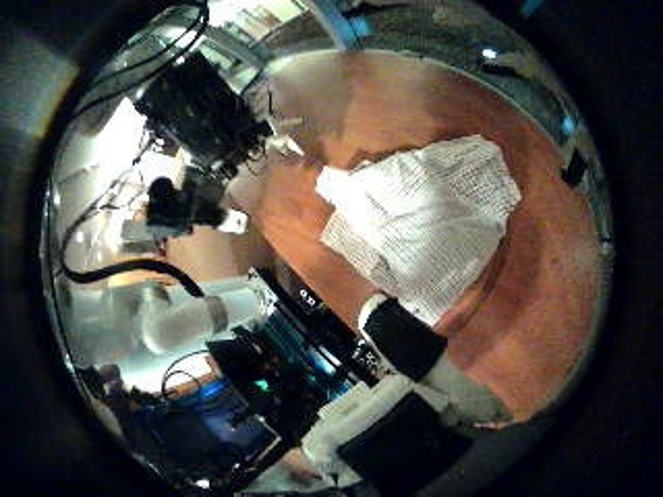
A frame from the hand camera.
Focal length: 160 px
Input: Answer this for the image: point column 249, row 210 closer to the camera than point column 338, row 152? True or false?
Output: False
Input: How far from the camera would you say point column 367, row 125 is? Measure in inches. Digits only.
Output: 10.0
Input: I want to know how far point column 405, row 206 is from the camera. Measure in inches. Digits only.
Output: 6.9
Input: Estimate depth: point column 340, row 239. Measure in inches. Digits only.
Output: 9.3
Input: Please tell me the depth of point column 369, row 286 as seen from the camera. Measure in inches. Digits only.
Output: 9.7
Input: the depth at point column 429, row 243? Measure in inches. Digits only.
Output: 6.2
